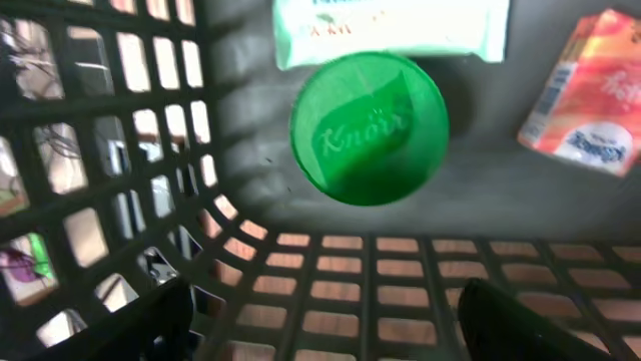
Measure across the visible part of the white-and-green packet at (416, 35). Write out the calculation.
True span ≈ 13.0 cm
Edge pixels: (274, 35), (505, 35)
Span in pixels = 505 − 274 = 231 px
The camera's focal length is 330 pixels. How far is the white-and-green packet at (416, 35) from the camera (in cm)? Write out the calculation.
Distance = focal length × true span / span in pixels = 330 × 13.0 / 231 = 18.6 cm
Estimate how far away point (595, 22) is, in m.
0.166
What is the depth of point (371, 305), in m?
0.169
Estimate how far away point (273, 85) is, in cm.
21.7
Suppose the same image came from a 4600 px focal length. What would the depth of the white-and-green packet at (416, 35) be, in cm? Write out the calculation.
Distance = focal length × true span / span in pixels = 4600 × 13.0 / 231 = 258.9 cm
